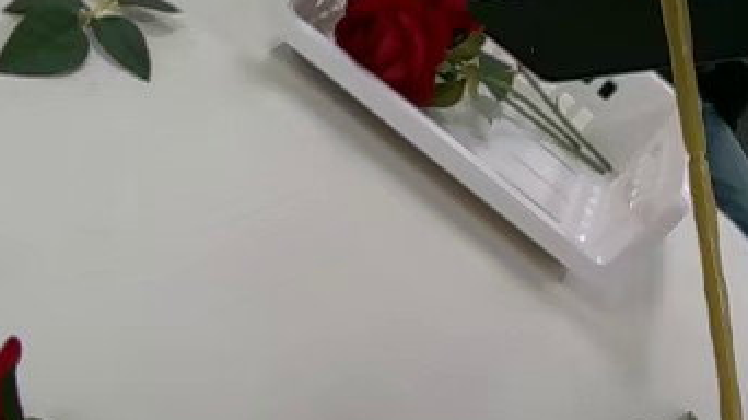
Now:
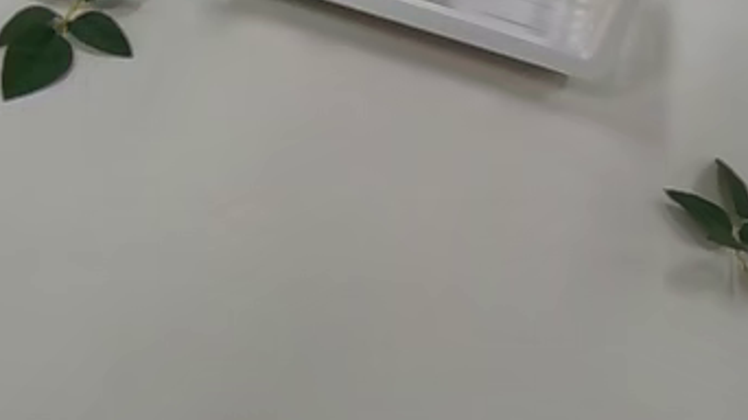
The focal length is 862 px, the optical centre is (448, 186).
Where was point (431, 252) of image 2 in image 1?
[405, 418]
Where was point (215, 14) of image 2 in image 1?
[245, 71]
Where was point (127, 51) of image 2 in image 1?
[146, 72]
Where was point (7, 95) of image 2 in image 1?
[2, 68]
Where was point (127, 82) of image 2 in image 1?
[138, 101]
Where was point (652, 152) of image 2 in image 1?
[632, 382]
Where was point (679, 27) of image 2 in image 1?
[670, 261]
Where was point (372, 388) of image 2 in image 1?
out of view
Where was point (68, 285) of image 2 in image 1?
out of view
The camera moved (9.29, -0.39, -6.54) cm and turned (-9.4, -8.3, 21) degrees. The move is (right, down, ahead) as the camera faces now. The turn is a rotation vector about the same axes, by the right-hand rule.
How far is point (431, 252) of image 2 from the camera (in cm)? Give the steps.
Match in image 1: (405, 418)
Lens distortion: small
Without the rotation = (405, 418) rotated by (9.4, 8.3, -21) degrees = (586, 253)
Shift in x = 586 - 431 = 155 px
Pixels from centre = 586 - 448 = 138 px
Depth = (focal length · move right - pixels from centre · move ahead) / shift = (862 · 9.29 - 138 · (-6.54)) / 155 = (8007.98 - (-902.52)) / 155 = 8910.5 / 155 = 57.5 cm
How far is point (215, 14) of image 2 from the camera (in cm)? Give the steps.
Match in image 1: (245, 71)
Lens distortion: small
Without the rotation = (245, 71) rotated by (9.4, 8.3, -21) degrees = (314, -10)
Shift in x = 314 - 215 = 99 px
Pixels from centre = 314 - 448 = -134 px
Depth = (focal length · move right - pixels from centre · move ahead) / shift = (862 · 9.29 - (-134) · (-6.54)) / 99 = (8007.98 - 876.36) / 99 = 7131.62 / 99 = 72.0 cm
